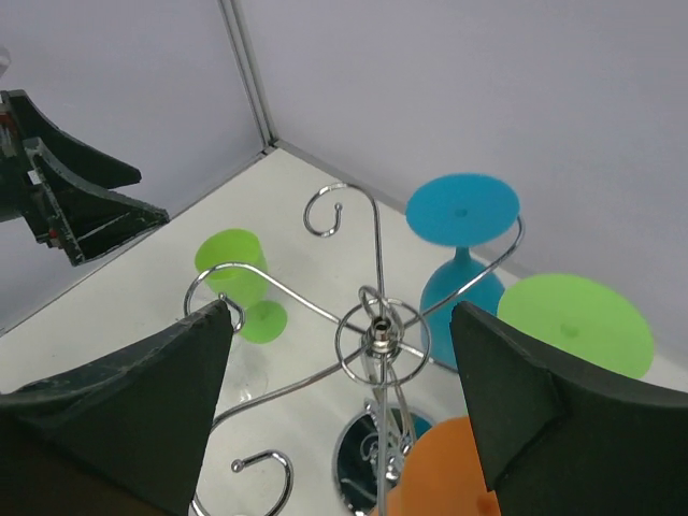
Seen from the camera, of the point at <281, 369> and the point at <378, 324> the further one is the point at <281, 369>.
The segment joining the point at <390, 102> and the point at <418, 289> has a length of 0.293 metres.
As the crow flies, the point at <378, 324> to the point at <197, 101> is 0.745 metres.
